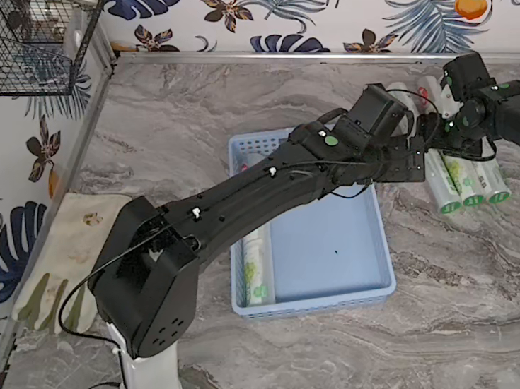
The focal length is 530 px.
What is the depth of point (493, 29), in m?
1.229
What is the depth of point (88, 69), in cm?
120.6
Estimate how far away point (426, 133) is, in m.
0.915
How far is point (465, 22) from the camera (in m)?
1.213
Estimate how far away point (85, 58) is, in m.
1.186
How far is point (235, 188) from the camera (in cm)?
53.5
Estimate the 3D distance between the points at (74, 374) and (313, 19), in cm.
82.5
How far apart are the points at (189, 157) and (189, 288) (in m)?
0.620
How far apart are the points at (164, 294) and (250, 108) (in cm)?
71.4
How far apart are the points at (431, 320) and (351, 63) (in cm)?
60.7
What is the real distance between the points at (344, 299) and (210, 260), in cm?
37.8
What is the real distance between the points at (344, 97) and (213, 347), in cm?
56.5
